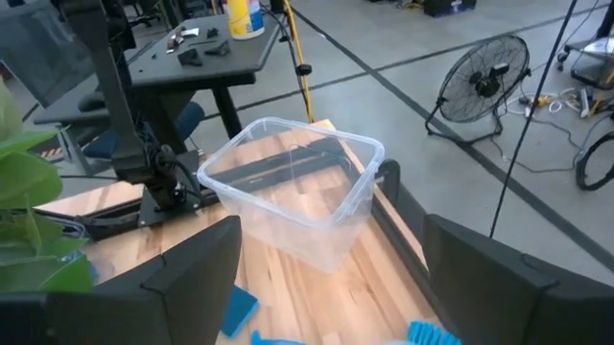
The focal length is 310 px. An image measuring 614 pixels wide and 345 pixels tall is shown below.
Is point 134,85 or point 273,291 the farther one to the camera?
point 134,85

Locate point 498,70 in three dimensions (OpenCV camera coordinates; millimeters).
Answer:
(1043, -559, 1654)

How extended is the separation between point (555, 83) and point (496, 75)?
0.93m

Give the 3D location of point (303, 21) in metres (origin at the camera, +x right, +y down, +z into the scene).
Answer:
(-0.011, -2.086, 4.222)

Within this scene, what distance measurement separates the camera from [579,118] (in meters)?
1.90

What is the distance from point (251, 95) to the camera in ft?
9.05

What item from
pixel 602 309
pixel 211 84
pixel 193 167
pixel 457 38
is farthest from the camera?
pixel 457 38

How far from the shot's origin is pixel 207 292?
3.01 inches

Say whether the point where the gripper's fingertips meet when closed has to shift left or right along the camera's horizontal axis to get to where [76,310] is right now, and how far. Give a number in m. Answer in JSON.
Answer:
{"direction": "left", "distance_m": 0.039}

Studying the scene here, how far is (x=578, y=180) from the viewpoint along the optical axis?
1528 mm

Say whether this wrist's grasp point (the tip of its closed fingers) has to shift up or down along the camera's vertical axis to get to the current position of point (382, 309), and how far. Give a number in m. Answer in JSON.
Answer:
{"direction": "down", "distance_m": 0.170}

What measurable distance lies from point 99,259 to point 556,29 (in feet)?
12.51

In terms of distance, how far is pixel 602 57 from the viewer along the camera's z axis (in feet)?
6.81

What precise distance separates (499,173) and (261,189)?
5.086ft

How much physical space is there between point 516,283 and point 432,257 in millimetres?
33

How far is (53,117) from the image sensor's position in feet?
3.14

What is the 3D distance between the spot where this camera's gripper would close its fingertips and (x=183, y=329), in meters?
0.06

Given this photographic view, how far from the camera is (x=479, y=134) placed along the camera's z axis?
1923mm

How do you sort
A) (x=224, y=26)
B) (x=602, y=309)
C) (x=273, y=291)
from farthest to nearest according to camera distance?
(x=224, y=26) > (x=273, y=291) > (x=602, y=309)

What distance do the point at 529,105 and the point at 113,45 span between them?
2.40 meters

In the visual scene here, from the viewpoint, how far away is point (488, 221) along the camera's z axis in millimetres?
1464

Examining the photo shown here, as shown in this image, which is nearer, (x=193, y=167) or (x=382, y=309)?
(x=382, y=309)

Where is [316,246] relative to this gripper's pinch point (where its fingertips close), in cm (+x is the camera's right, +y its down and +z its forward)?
(0.6, 8.4, 33.0)

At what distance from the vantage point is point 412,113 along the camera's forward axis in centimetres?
222.8

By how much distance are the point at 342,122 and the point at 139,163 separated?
1896 mm

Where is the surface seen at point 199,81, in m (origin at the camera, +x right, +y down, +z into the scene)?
(-0.282, -0.247, 0.829)

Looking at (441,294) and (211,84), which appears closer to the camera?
(441,294)
